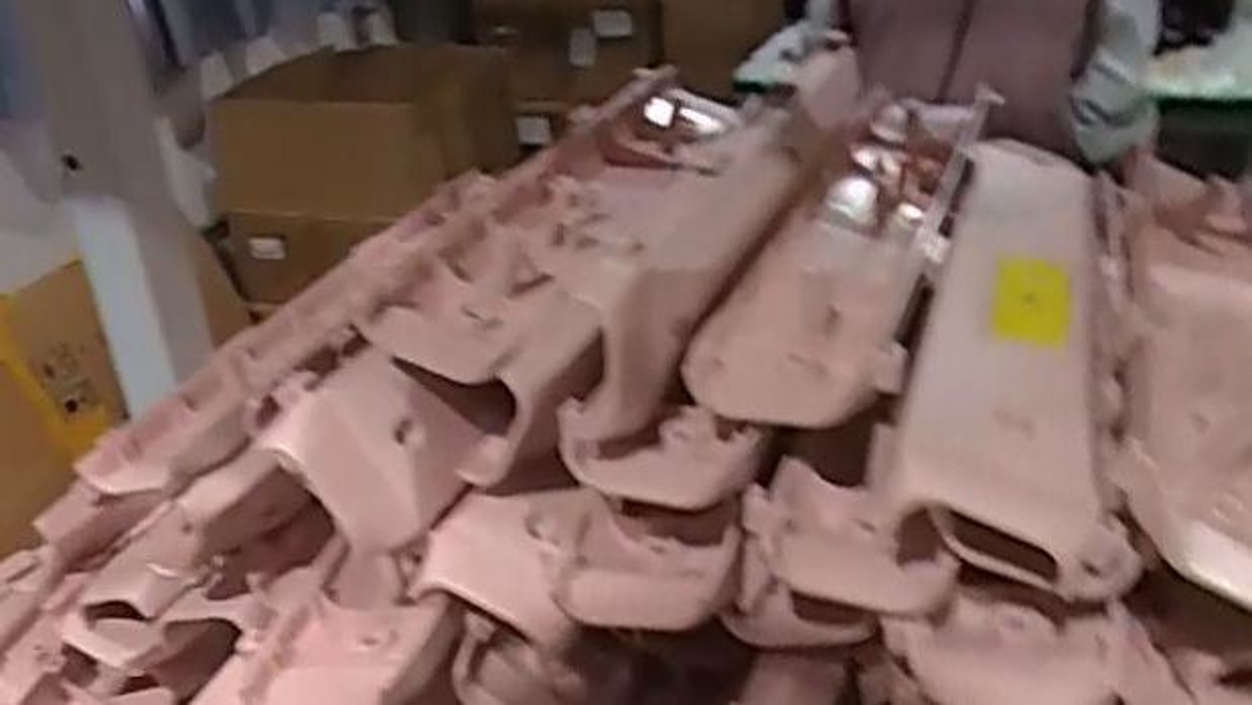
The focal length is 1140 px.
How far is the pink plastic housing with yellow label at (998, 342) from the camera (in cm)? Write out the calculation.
Edges: (1004, 141), (1065, 599)
True span ≈ 14.8 cm
Span in the image = sqrt((1065 - 1004)^2 + (599 - 141)^2) = 462 px
Depth = focal length * true span / span in the image = 1140 * 14.8 / 462 = 36.5 cm
